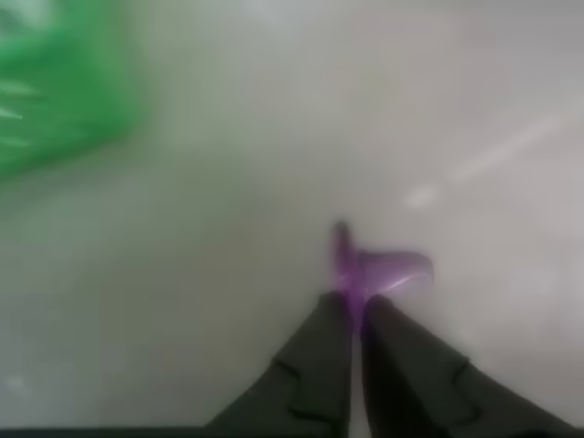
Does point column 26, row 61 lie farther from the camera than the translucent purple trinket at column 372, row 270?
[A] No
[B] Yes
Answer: [A]
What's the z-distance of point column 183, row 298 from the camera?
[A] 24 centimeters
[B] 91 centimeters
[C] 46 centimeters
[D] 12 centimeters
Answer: [D]
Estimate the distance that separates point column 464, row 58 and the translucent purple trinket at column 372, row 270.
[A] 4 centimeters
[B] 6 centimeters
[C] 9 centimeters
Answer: [B]
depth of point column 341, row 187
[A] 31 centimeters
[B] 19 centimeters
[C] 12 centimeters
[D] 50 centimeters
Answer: [C]
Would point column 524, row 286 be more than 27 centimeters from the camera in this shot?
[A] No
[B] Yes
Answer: [A]
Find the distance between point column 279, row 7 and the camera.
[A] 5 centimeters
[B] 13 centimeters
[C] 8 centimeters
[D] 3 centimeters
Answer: [B]
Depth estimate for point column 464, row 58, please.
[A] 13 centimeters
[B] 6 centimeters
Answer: [A]
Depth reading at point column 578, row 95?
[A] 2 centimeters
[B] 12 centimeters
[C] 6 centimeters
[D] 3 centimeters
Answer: [B]
